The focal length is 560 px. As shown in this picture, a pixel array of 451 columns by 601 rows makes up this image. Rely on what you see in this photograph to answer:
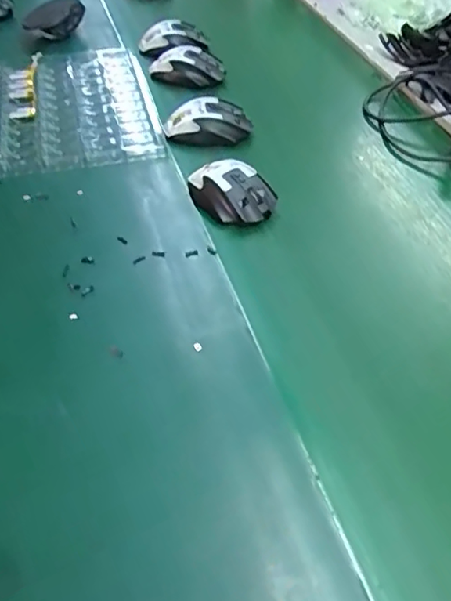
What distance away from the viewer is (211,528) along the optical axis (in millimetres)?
413

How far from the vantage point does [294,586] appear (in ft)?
1.211

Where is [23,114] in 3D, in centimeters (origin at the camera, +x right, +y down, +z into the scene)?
(-26.9, -25.0, 75.3)

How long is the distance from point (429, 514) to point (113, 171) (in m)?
0.740

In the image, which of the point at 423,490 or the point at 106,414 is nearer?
the point at 106,414

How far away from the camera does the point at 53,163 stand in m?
0.678

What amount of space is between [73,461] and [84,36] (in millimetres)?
779

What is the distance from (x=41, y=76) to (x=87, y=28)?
0.203 metres

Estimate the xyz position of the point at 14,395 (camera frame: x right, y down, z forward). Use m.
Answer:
(-0.170, 0.076, 0.468)

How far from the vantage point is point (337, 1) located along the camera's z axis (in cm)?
111.1

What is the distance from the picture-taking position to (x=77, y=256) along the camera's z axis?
575 mm

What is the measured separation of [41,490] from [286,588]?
0.631 ft

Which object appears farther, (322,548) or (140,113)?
(140,113)

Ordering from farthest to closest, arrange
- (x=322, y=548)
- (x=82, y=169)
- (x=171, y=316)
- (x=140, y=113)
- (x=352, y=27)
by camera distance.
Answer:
(x=352, y=27) → (x=140, y=113) → (x=82, y=169) → (x=171, y=316) → (x=322, y=548)

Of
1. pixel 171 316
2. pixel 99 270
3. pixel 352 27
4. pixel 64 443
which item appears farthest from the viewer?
pixel 352 27

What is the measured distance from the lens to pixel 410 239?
0.614 m

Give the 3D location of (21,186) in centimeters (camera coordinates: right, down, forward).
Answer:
(-23.3, -13.1, 65.0)

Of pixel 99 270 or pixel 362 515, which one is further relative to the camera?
pixel 362 515

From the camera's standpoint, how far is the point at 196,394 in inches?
18.87

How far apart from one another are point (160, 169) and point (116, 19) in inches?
21.74

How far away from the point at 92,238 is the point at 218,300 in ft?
0.527

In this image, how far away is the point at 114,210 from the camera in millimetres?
628

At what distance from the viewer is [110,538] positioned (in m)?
0.412
